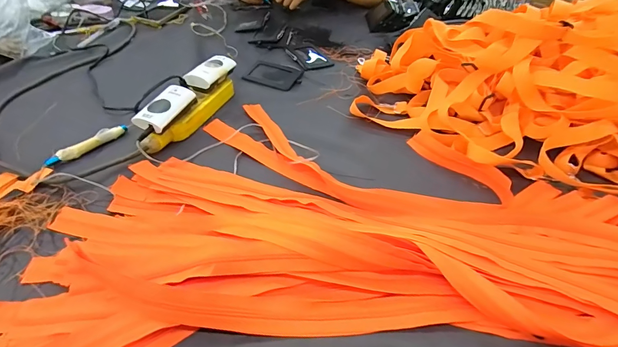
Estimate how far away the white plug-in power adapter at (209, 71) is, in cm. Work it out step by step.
Opposite edges: (189, 86), (230, 58)
Real span across the view: about 8.9 cm
Span in pixels = sqrt((230 - 189)^2 + (86 - 58)^2) = 50 px
Focal length: about 340 px
Depth = focal length * real span / span in pixels = 340 * 8.9 / 50 = 60.5 cm
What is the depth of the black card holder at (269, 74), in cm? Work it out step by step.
Opposite edges: (242, 77), (303, 71)
Real span across the view: about 12.8 cm
Span in pixels = sqrt((303 - 242)^2 + (77 - 71)^2) = 61 px
Depth = focal length * real span / span in pixels = 340 * 12.8 / 61 = 71.3 cm
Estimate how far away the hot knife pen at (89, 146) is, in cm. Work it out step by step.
Opposite edges: (43, 165), (126, 125)
Real span across the view: about 14.6 cm
Span in pixels = sqrt((126 - 43)^2 + (165 - 125)^2) = 92 px
Depth = focal length * real span / span in pixels = 340 * 14.6 / 92 = 54.0 cm
